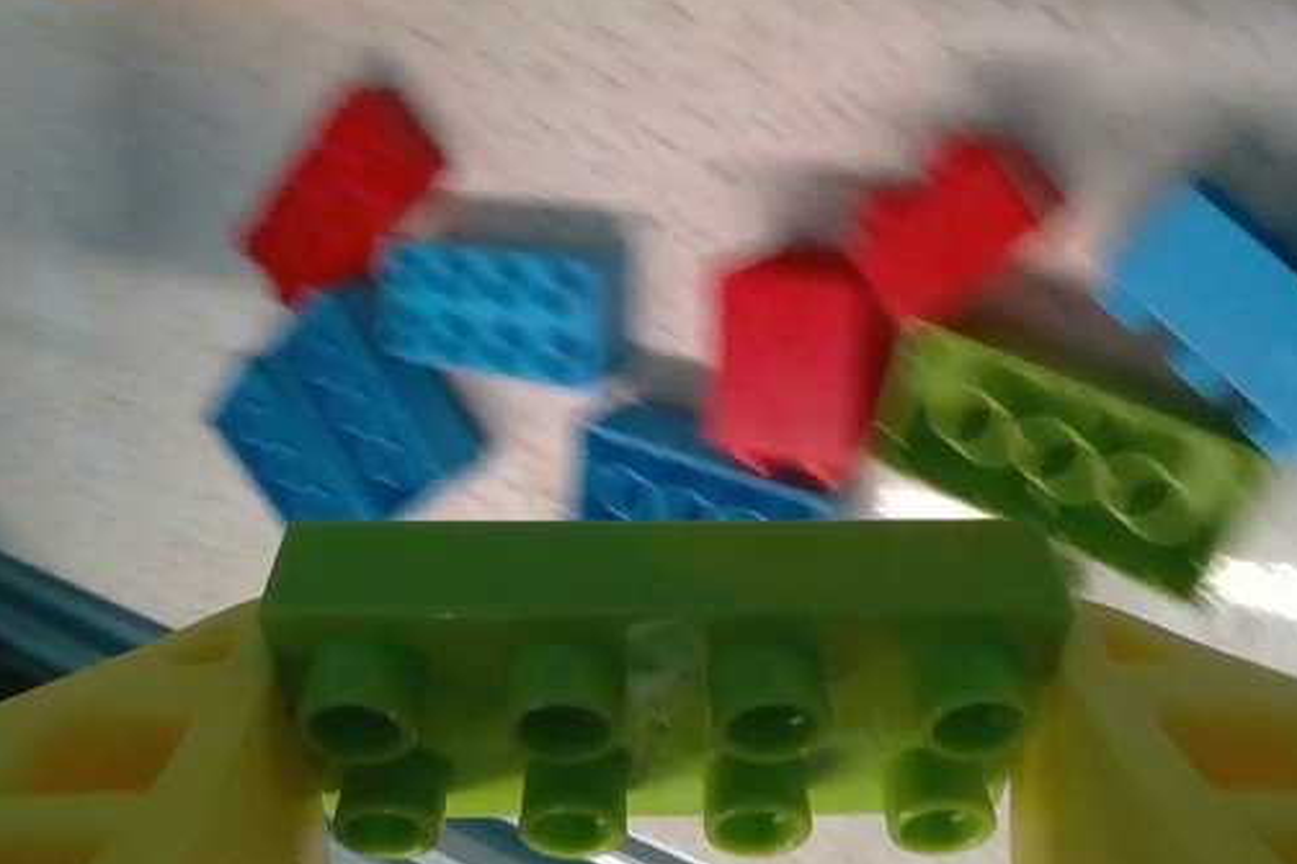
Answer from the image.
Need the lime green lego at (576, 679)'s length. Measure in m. About 0.059 m.
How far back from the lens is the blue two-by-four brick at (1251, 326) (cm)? Close to 15.8 cm.
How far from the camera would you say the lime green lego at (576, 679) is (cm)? Somewhere near 7.7 cm.
